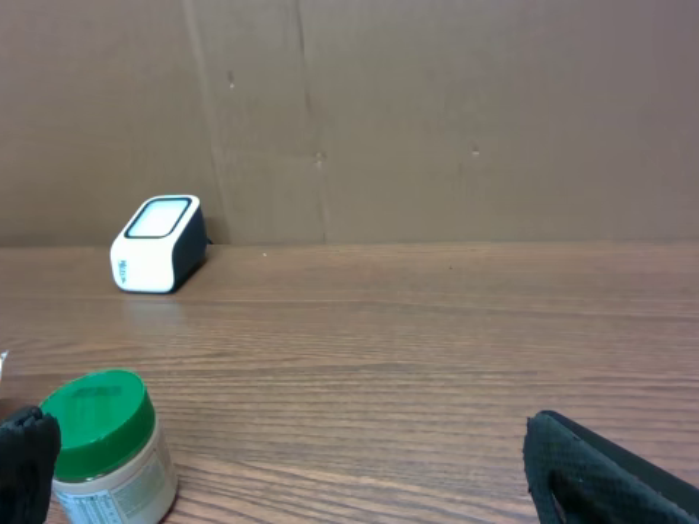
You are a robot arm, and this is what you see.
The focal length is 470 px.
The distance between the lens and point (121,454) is 247 mm.
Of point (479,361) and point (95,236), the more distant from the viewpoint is point (95,236).
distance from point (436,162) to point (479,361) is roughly 275 mm
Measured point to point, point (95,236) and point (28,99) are 229 mm apart.
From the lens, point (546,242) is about 603 mm away.
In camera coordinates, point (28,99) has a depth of 661 mm.
